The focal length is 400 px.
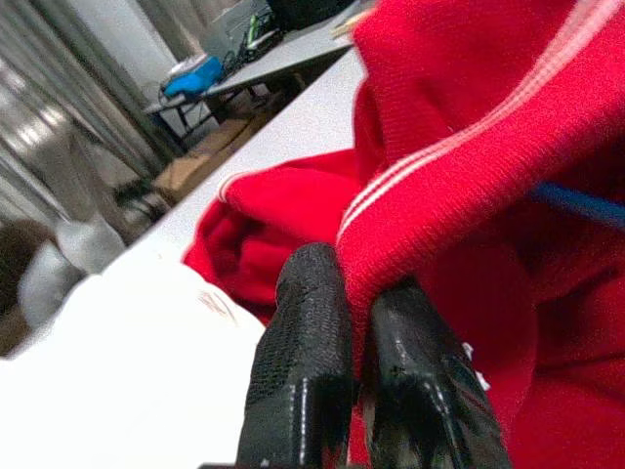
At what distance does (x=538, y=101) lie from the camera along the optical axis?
68 millimetres

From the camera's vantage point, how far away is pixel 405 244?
0.065 meters

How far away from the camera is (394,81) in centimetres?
10.2

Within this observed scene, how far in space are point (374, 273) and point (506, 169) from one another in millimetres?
27

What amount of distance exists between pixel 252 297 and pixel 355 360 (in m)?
0.170

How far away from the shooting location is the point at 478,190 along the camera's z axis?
0.063 m

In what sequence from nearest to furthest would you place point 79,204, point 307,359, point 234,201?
point 307,359
point 234,201
point 79,204

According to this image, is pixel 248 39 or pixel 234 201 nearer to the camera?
pixel 234 201

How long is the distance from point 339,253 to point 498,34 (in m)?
0.066

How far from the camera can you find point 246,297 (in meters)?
0.238

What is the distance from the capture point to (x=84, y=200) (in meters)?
1.102

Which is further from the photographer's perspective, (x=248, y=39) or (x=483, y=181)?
(x=248, y=39)

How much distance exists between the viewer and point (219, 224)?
0.247m

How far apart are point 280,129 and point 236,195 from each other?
509 mm

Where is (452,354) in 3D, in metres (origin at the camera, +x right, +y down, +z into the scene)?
(0.021, 0.019, 0.061)

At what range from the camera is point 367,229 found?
0.074 m

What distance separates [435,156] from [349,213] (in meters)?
0.022

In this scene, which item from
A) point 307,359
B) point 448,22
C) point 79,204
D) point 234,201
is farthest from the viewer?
point 79,204

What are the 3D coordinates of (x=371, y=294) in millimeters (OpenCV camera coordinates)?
(10, 10, 68)

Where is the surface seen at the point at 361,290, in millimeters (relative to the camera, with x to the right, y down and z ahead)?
(8, 10, 68)

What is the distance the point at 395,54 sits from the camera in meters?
0.100

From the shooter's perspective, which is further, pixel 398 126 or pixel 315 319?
pixel 398 126

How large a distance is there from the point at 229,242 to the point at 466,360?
200mm
